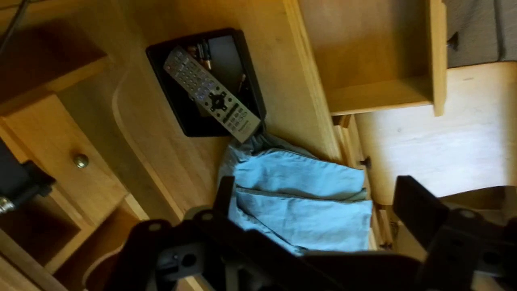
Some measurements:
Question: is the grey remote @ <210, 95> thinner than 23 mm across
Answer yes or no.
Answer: No

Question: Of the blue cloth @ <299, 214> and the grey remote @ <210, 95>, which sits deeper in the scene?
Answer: The blue cloth

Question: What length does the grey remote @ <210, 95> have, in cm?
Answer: 19.0 cm

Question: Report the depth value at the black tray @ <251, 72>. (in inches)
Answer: 18.3 in

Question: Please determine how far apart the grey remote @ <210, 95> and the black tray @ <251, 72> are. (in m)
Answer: 0.074 m

